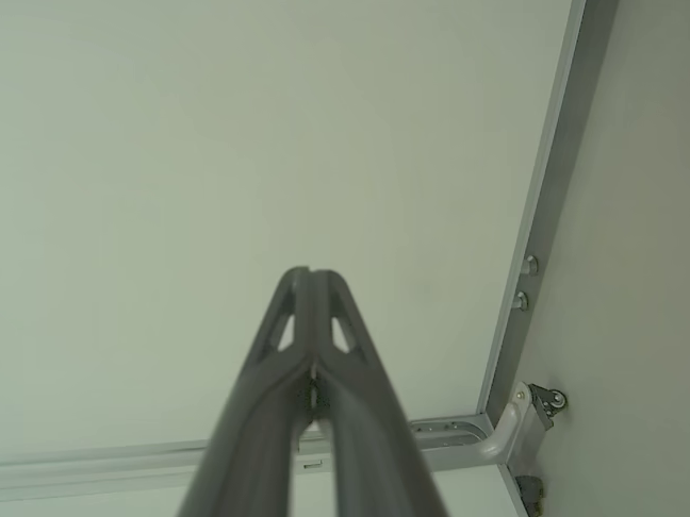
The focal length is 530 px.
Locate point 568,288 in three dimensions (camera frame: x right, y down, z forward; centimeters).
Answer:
(37.7, 5.1, 93.0)

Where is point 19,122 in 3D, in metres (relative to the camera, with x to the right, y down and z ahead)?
(-0.452, -0.189, 0.679)

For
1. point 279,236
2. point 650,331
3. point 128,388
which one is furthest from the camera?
point 128,388

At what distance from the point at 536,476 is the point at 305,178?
0.77m

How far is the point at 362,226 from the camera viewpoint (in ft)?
2.83

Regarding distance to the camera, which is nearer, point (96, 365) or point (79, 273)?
point (79, 273)

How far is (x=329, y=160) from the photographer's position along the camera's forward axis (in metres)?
0.79

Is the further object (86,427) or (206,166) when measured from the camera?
(86,427)

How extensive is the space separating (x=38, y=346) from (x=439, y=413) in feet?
2.66

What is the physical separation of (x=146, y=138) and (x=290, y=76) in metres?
0.23

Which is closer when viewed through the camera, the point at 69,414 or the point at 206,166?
the point at 206,166

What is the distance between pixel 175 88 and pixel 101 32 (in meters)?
0.11

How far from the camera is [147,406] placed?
1.02 meters

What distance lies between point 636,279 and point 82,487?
1048 millimetres

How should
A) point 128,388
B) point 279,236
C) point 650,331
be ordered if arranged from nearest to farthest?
point 650,331 < point 279,236 < point 128,388

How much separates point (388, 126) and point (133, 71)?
0.36 m

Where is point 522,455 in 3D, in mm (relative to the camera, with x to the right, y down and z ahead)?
(346, 389, 1077)

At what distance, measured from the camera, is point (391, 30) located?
69.8 centimetres

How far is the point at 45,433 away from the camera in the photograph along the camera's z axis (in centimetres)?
102.3

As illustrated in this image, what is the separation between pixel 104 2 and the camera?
620 mm

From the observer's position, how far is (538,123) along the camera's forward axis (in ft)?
2.65

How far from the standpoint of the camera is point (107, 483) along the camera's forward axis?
1.01 meters

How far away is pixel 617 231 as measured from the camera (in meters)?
0.79
